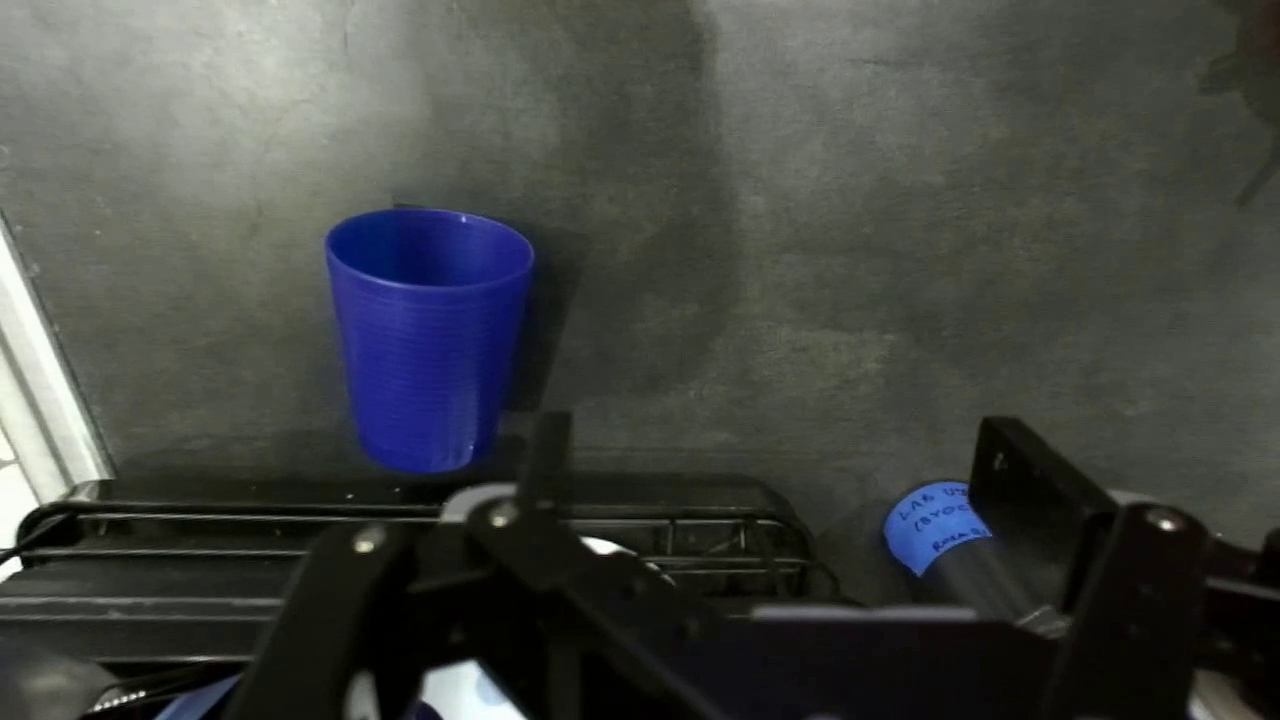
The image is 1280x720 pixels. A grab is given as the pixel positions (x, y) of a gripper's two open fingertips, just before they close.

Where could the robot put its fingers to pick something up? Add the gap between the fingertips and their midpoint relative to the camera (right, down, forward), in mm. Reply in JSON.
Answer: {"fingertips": [[320, 340], [533, 367]], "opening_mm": 87, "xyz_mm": [-88, -2, 304]}

